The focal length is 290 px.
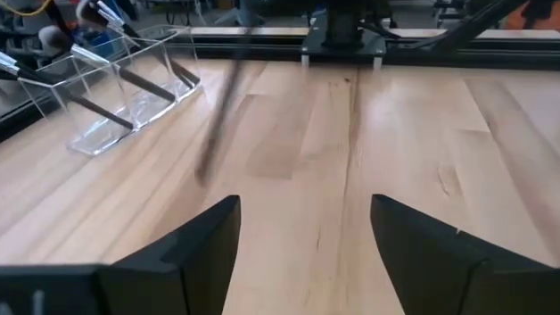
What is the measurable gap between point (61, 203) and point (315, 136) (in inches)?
9.51

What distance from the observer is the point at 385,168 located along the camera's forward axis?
0.258 meters

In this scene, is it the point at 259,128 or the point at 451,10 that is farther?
the point at 451,10

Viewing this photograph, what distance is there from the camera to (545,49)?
1.292 feet

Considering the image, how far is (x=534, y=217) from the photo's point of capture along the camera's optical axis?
0.207 metres

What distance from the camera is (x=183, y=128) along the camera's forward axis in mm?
331

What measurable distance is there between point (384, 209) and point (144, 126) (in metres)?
0.321

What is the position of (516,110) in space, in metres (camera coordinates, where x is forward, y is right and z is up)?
(0.317, 0.264, 0.053)

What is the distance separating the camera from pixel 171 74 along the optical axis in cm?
36.4

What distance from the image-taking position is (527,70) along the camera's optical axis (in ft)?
1.277

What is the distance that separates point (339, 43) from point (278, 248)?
347 mm

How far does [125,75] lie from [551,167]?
41.9cm

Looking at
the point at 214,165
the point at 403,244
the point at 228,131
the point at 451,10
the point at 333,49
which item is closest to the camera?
the point at 403,244

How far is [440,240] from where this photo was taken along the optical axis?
0.225ft

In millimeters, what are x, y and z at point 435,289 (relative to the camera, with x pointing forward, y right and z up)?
(69, 38, -32)

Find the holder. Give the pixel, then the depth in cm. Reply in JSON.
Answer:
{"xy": [128, 81], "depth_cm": 31.8}

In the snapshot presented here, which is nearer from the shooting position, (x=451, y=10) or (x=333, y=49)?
(x=333, y=49)

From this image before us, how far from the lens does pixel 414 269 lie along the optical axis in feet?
0.257
